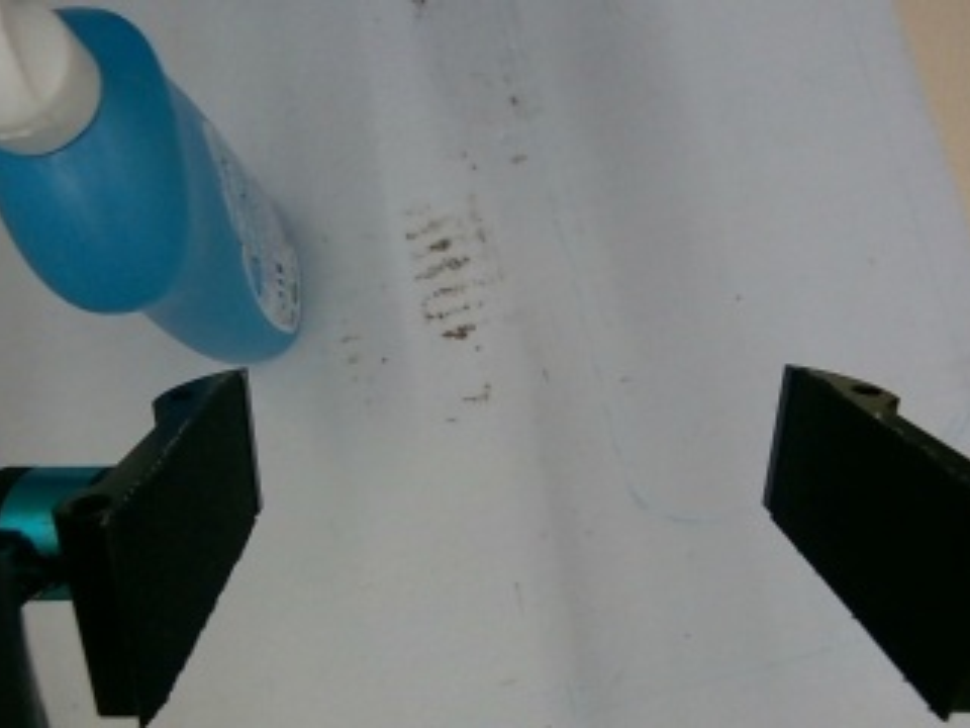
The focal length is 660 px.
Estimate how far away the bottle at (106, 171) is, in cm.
18.2
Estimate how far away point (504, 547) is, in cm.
31.7
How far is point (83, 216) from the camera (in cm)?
16.6
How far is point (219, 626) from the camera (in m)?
0.315
